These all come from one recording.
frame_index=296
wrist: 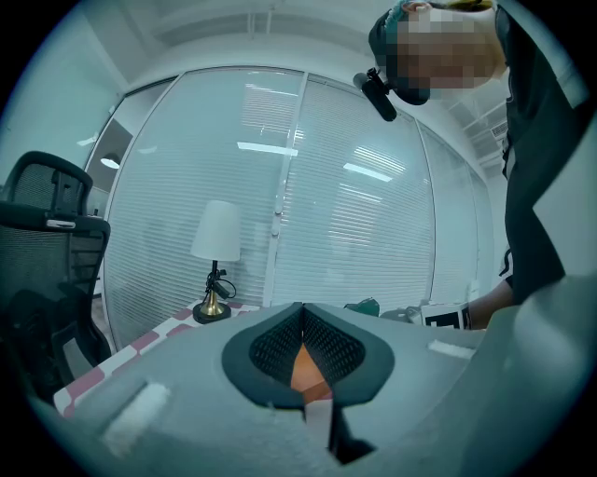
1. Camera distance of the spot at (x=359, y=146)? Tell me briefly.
The depth is 72.5 cm.
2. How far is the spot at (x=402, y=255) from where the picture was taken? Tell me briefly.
About 71.3 cm from the camera.
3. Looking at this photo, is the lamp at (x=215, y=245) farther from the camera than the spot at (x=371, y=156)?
No.
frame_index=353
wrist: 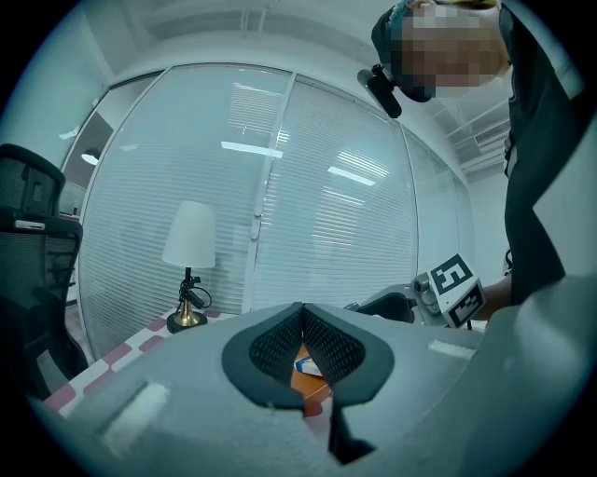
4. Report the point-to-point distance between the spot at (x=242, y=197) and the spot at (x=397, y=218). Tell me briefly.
Best guess: 92.1 cm.
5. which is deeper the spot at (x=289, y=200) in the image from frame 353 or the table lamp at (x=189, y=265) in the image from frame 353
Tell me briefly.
The spot at (x=289, y=200) in the image from frame 353, by depth.
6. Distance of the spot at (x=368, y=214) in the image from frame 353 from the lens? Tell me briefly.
That's 73.8 cm.
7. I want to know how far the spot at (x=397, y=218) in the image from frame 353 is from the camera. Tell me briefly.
Maybe 81.0 cm.
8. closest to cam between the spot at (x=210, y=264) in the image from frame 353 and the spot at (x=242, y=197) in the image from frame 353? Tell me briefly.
The spot at (x=210, y=264) in the image from frame 353 is in front.
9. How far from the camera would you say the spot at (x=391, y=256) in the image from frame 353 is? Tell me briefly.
76.1 cm, roughly.
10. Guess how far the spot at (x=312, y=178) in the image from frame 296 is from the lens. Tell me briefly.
The camera is 65.6 cm from the spot at (x=312, y=178) in the image from frame 296.
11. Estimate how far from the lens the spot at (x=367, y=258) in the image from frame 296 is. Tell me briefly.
It's roughly 67.0 cm from the lens.
